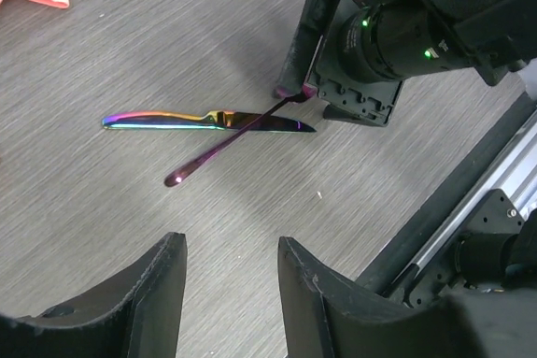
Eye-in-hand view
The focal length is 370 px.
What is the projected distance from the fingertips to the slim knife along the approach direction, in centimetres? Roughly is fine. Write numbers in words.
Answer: Twenty-one centimetres.
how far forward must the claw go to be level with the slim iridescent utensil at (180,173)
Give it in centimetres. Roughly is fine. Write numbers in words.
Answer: Sixteen centimetres.
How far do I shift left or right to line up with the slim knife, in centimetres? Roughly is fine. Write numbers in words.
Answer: Two centimetres left.
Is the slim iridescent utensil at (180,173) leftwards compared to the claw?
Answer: Yes.
